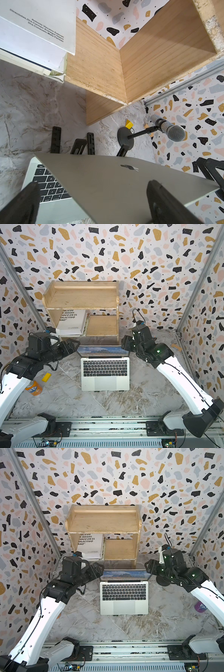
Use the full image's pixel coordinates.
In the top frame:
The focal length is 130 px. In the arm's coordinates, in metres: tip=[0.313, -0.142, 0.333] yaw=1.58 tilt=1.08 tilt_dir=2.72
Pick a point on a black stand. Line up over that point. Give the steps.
Black stand: at (55, 139)
Going straight down, the gripper lands at: (18, 184)
Gap right in the picture ~ 0.078 m
Gap up in the picture ~ 0.124 m
Picture right, in the arm's axes = (cos(yaw), sin(yaw)) = (cos(1.58), sin(1.58)) = (-0.009, 1.000)
Picture up, in the arm's axes = (-sin(yaw), cos(yaw)) = (-1.000, -0.009)
Move = gap right * picture right + gap up * picture up = 0.078 * (-0.009, 1.000) + 0.124 * (-1.000, -0.009) = (-0.125, 0.077) m
Goal = tip + move = (0.313, -0.142) + (-0.125, 0.077) = (0.188, -0.065) m
Length of the move = sqrt((-0.125)**2 + 0.077**2) = 0.147 m
Lined up already (within 0.02 m)? 0.147 >= 0.02, so no
